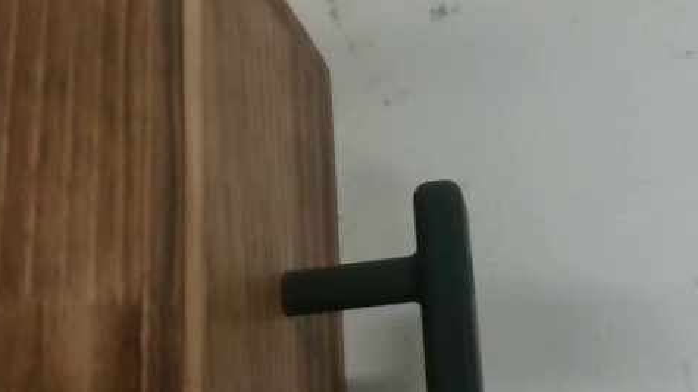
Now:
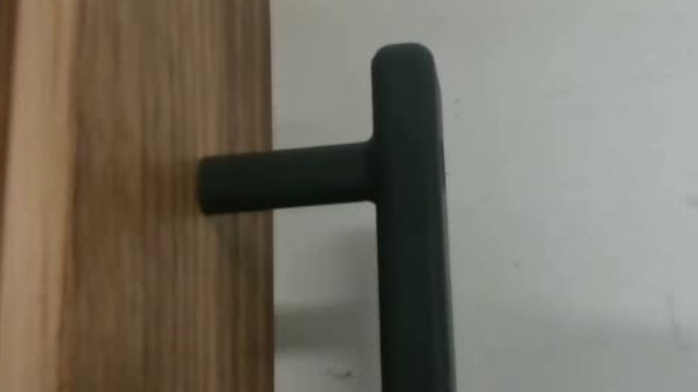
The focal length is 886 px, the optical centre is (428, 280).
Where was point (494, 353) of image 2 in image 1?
out of view
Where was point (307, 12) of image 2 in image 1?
[371, 132]
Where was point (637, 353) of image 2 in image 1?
out of view
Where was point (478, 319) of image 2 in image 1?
[523, 385]
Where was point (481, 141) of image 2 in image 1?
[519, 236]
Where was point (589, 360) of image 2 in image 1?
out of view
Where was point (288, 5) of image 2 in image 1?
[355, 126]
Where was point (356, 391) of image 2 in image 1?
out of view
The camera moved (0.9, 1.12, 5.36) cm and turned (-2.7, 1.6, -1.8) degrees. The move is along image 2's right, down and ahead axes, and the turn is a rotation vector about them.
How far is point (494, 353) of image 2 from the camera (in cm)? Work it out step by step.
Match in image 1: out of view, so can't triangulate
Depth by eye: about 24.9 cm
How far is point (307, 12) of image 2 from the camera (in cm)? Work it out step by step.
Match in image 1: (371, 132)
Lens distortion: small
Without the rotation = (371, 132) rotated by (2.7, -1.6, 1.8) degrees = (351, 86)
Parallax in y = 86 - 12 = 74 px
Pixels from centre = 86 - 280 = -194 px
Depth = (focal length * move down - pixels from centre * move ahead) / parallax = (886 * 1.12 - (-194) * 5.36) / 74 = (992.32 - (-1039.84)) / 74 = 2032.16 / 74 = 27.5 cm
